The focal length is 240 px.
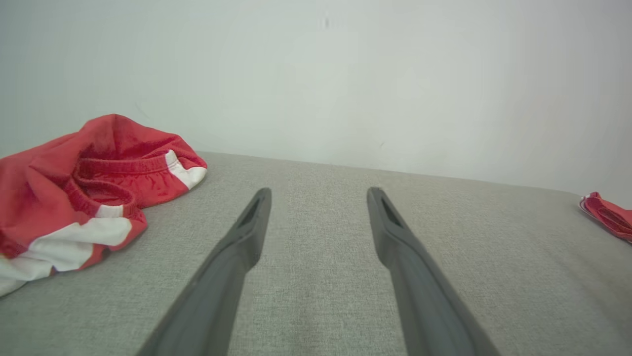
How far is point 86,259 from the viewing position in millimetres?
181

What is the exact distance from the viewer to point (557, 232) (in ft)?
1.069

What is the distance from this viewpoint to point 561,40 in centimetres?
52.0

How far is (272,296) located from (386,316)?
8.9 centimetres

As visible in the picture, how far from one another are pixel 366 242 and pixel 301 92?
387 mm

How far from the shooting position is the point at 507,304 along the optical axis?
0.208 m

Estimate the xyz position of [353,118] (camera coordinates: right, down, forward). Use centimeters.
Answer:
(8.9, -12.1, 57.0)

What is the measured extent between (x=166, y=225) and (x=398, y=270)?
24.1 centimetres

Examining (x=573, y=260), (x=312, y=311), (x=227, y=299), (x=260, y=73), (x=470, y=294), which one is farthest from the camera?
(x=260, y=73)

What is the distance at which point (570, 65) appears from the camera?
1.786ft

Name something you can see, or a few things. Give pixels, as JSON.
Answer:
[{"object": "crumpled garment", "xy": [74, 198]}]

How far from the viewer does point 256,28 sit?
48.1 centimetres

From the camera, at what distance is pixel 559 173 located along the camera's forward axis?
669 mm

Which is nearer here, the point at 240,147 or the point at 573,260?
the point at 573,260

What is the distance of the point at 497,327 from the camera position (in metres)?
0.189

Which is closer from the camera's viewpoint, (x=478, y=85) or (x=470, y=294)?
(x=470, y=294)

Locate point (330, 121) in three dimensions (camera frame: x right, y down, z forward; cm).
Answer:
(3.6, -11.4, 57.0)

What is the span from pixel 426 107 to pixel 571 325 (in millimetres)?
470
